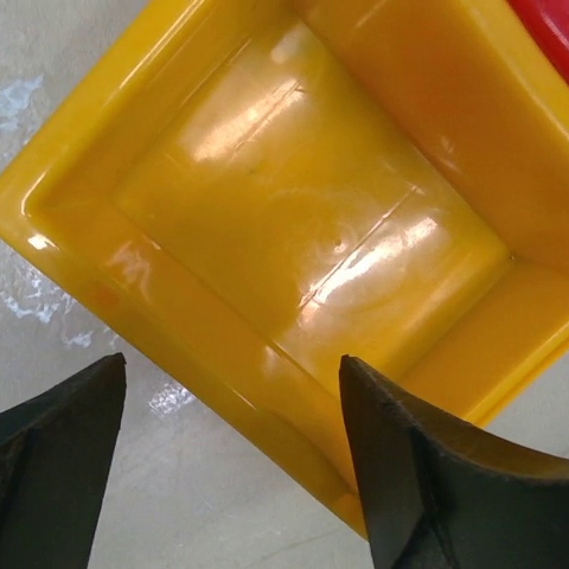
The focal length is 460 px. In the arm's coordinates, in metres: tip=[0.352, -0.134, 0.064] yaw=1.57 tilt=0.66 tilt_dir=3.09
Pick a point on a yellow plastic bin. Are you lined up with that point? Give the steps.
Yellow plastic bin: pixel (279, 186)
Spot straight below the gripper: (231, 364)
Gap right in the image ≈ 0.019 m
Gap up in the image ≈ 0.057 m
Image right, in the arm's axes = (cos(yaw), sin(yaw)) = (cos(1.57), sin(1.57)) = (0.001, 1.000)
Image up, in the arm's axes = (-sin(yaw), cos(yaw)) = (-1.000, 0.001)
Move = gap right × image right + gap up × image up = 0.019 × (0.001, 1.000) + 0.057 × (-1.000, 0.001) = (-0.057, 0.019) m
New position = tip + move = (0.352, -0.134) + (-0.057, 0.019) = (0.295, -0.115) m
Distance to move = √((-0.057)² + 0.019²) = 0.060 m
Lined up (within 0.02 m)? 0.060 ≥ 0.02, so no
